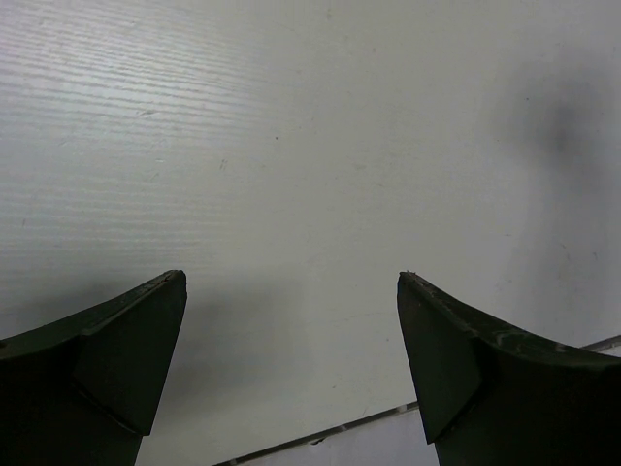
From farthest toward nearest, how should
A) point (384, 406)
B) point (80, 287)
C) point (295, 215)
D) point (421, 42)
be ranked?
point (384, 406) → point (421, 42) → point (295, 215) → point (80, 287)

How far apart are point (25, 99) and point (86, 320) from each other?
5.67 inches

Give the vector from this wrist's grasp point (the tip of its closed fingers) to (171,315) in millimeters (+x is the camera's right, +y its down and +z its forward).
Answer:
(-41, 11, -15)

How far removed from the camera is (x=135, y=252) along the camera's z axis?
0.698 feet

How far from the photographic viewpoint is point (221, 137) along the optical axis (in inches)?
8.92

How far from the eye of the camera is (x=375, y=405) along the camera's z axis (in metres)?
0.329

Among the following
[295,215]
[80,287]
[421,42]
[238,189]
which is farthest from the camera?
[421,42]

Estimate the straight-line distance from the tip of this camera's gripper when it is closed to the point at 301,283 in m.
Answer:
0.123

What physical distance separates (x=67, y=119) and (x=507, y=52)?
0.358m

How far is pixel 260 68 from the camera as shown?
0.232m

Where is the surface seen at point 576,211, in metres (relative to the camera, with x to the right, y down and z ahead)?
(0.327, -0.030, 0.450)

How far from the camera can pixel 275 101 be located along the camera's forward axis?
0.240 m

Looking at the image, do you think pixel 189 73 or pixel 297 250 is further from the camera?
pixel 297 250

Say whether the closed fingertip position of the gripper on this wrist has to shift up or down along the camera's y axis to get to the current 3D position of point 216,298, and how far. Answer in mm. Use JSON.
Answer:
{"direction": "down", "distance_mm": 22}

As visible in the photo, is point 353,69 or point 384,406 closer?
point 353,69

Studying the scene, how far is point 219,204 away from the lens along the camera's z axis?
0.233 metres

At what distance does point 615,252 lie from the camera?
52.1 cm

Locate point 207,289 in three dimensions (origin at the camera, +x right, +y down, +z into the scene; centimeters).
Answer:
(-6.0, 3.3, 23.7)

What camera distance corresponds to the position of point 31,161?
0.183 metres

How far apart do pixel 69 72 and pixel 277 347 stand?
0.671 ft

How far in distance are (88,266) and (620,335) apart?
0.714m

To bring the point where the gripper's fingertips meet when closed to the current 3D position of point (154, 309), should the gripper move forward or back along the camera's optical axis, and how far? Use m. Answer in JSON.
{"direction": "back", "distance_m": 0.029}

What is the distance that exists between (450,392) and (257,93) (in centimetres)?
19.9

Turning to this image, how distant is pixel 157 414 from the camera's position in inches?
9.19

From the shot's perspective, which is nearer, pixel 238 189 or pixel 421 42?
pixel 238 189

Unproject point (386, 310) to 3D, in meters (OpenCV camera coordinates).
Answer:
(0.070, 0.061, 0.317)

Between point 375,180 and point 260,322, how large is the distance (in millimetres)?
135
